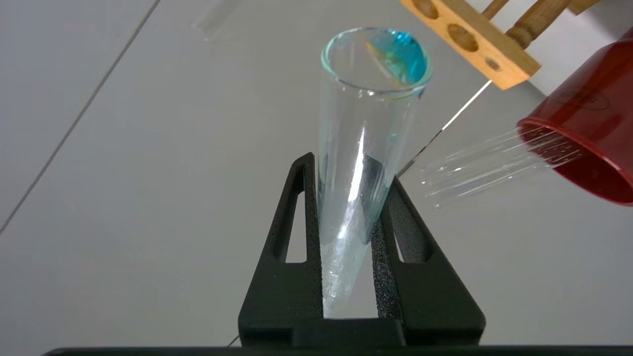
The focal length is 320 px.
How far does the spot at (x=301, y=115) lie from the point of view of this shot? (Unit: inches) 16.8 in
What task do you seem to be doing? Handling a clear test tube
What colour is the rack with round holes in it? It is a light brown wood colour.
Find the distance between the dark red cup located at (x=583, y=143) and the camera. (Unit: inches) 6.9 in
Please give distance of the dark red cup located at (x=583, y=143) from the spot at (x=301, y=115). (Unit: inches) 12.1 in
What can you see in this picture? My black gripper is holding a clear test tube above a pale surface, with a wooden rack, a red cup and some thin clear rods nearby.
